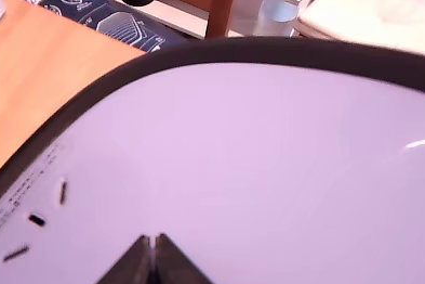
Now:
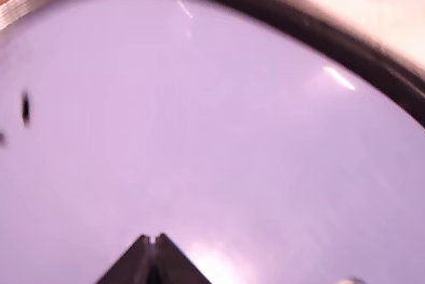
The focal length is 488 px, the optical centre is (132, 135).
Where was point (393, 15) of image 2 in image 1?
[408, 38]
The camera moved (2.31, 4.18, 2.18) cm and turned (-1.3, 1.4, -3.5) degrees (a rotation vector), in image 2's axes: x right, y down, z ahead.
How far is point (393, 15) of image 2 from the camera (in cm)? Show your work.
Match in image 1: (408, 38)
Lens distortion: small
Without the rotation = (408, 38) rotated by (1.3, -1.4, 3.5) degrees = (399, 44)
Shift in y = 44 − 15 = 29 px
Pixels from centre = 44 − 135 = -91 px
Depth = (focal length × move down − pixels from centre × move ahead) ÷ shift = (488 × 4.18 − (-91) × 2.18) ÷ 29 = (2039.84 − (-198.38)) ÷ 29 = 2238.22 ÷ 29 = 77.2 cm
